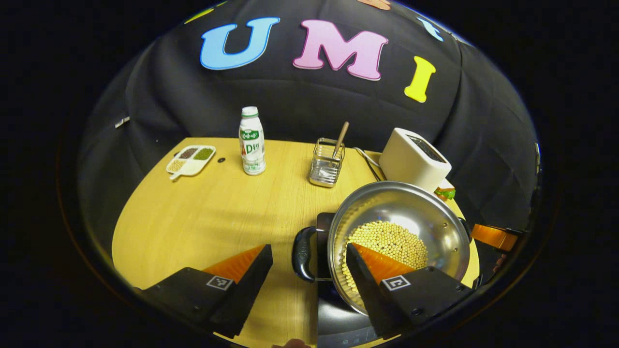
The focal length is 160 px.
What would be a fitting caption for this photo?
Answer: A gripper reaches toward a metal pan of small yellowish balls on a wooden table.
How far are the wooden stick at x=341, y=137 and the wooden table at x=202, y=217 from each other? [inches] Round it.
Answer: ~17 inches
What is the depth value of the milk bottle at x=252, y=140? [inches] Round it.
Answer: ~14 inches
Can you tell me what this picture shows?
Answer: A fisheye view shows a two-fingered gripper over a wooden table with a pan of small round pieces, a white and green bottle, a wire holder, a divided palette and a white toaster, in front of a dark curtain with colorful letters.
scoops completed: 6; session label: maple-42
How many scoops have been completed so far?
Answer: So far, 6 scoops have been completed.
